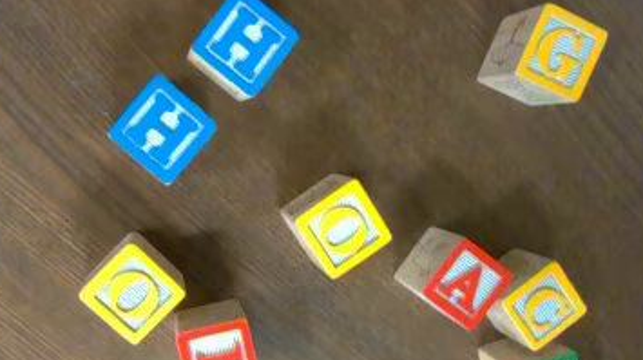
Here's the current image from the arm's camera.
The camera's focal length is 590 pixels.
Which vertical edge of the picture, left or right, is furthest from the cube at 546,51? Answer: Left.
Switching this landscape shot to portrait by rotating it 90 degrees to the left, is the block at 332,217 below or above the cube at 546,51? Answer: Below.
